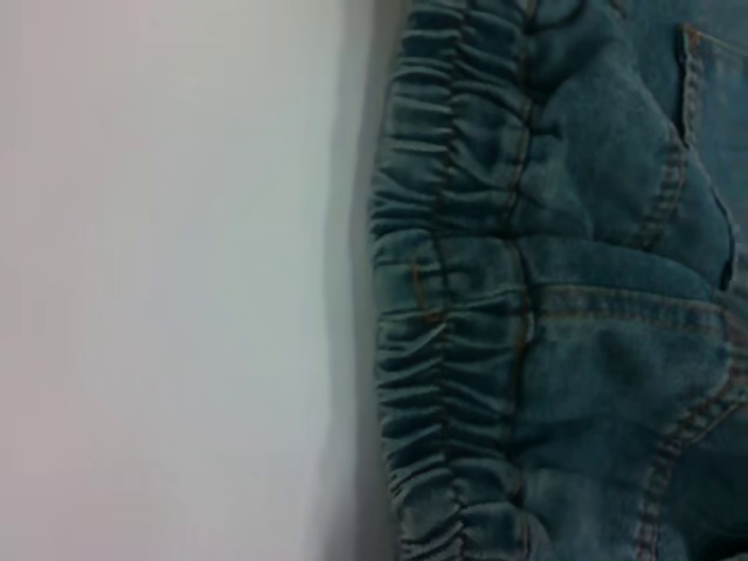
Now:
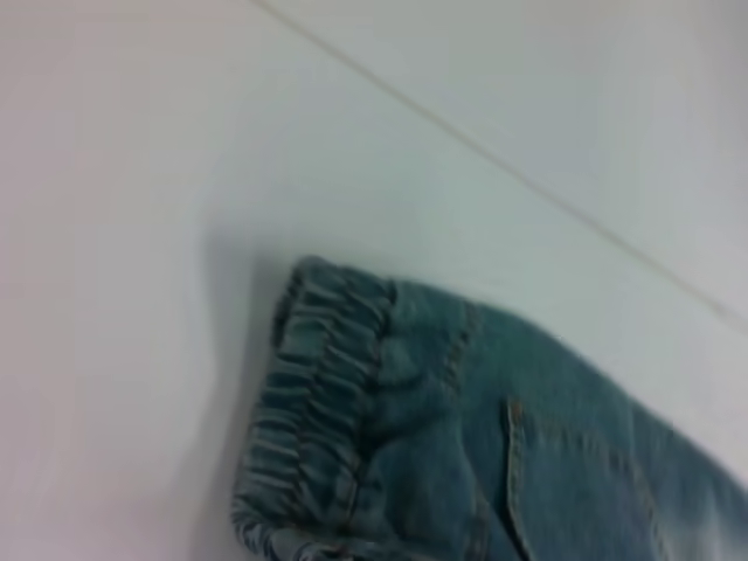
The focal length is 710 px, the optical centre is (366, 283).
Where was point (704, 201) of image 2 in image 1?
out of view
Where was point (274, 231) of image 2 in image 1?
out of view
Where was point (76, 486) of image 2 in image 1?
[214, 65]
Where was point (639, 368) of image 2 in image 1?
out of view
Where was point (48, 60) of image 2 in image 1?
out of view
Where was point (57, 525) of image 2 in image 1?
[200, 102]
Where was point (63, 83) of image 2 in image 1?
out of view
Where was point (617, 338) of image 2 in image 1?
out of view
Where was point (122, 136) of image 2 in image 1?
out of view
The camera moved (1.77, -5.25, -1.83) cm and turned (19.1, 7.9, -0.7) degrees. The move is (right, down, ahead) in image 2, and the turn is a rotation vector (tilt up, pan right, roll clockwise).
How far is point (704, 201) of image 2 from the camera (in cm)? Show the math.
Match in image 1: out of view, so can't triangulate
Estimated depth: about 58.2 cm
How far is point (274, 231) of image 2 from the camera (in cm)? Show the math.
Match in image 1: out of view, so can't triangulate
Estimated depth: about 28.5 cm
